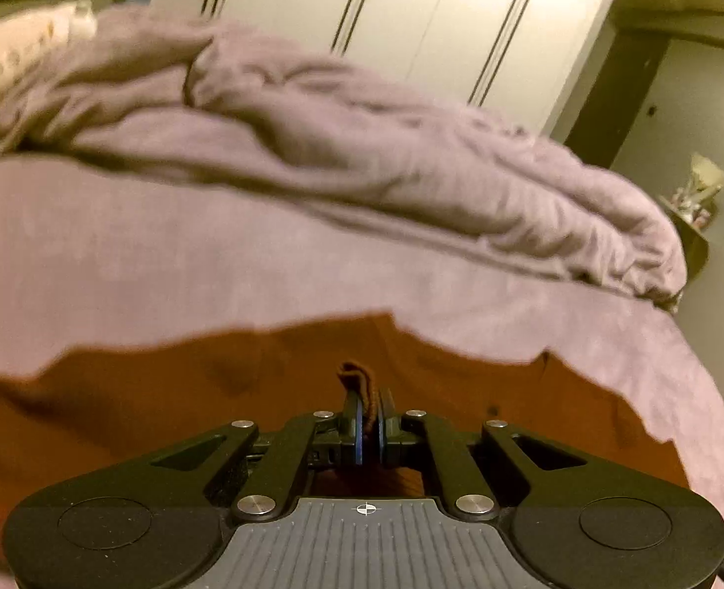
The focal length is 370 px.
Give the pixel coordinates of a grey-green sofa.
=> not found
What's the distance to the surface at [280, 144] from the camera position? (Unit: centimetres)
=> 43.9
